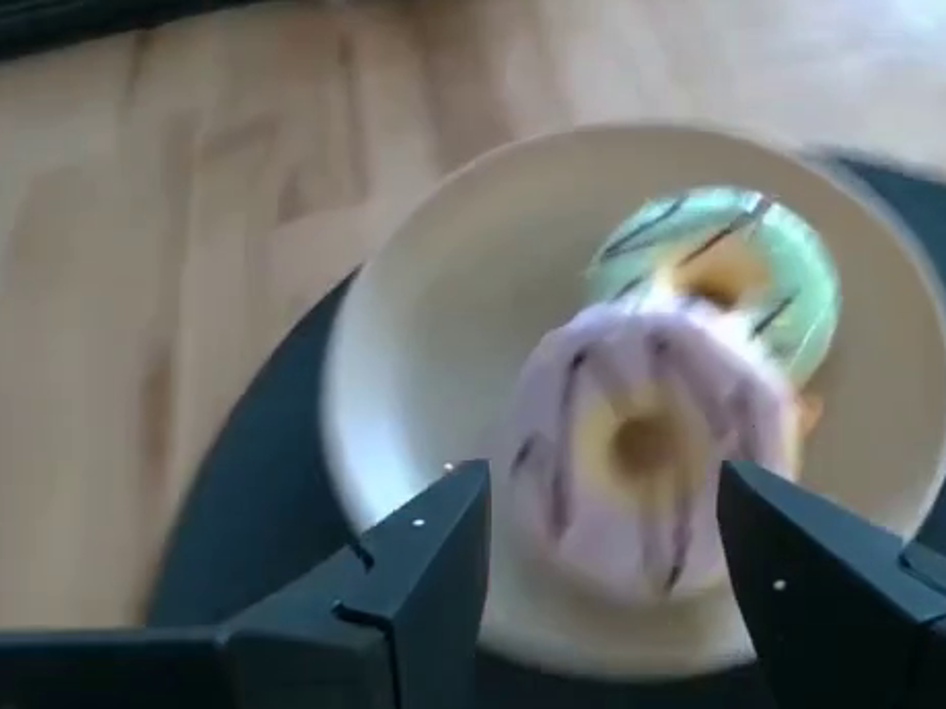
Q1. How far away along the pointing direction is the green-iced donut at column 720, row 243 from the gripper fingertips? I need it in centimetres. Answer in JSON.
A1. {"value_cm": 12.7}

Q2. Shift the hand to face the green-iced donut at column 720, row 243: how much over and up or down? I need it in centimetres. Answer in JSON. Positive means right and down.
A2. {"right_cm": 4.6, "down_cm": -1.8}

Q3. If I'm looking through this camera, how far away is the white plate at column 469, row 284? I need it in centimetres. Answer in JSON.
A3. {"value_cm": 25.6}

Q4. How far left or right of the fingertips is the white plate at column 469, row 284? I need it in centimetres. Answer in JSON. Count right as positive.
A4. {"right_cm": -4.2}

